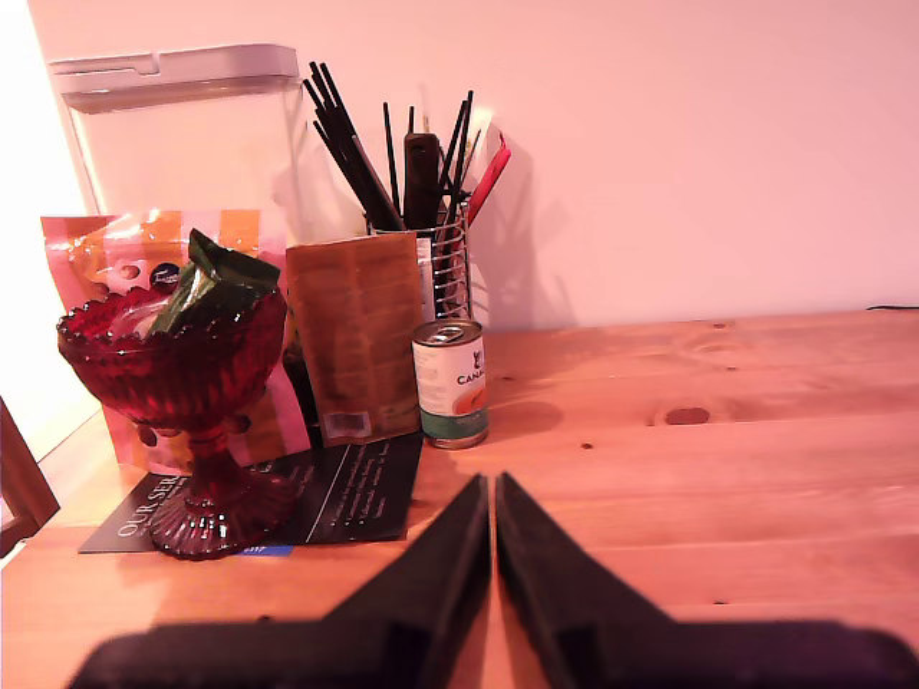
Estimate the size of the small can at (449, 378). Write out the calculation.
Actual size: about 10.6 cm
Edge pixels: (445, 319), (455, 449)
Apparent size = sqrt((455 - 445)^2 + (449 - 319)^2) = 130 px
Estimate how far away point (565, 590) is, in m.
0.086
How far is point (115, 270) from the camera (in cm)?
41.2
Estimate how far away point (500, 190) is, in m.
0.696
